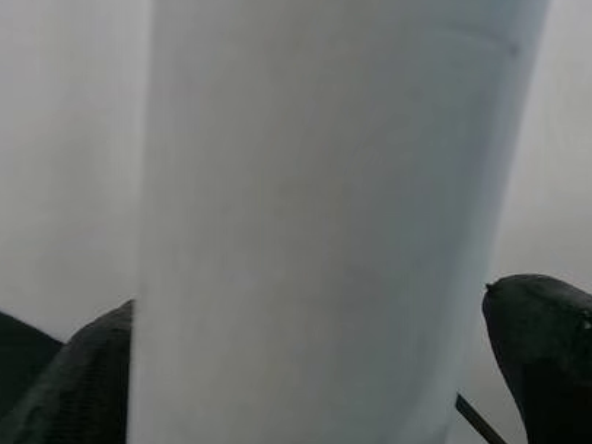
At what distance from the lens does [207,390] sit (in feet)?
0.20

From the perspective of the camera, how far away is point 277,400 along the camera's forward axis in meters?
0.06

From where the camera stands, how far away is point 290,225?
58mm

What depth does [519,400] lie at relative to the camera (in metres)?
0.09

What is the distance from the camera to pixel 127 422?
0.06 metres

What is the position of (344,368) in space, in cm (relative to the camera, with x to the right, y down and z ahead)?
(0.5, 1.5, 5.8)

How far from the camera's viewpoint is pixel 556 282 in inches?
3.54

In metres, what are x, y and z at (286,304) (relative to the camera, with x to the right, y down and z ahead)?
(-0.001, 0.008, 0.058)

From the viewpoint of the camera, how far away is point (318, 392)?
57mm

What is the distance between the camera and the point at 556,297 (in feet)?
0.26

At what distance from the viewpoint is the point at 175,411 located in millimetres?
74
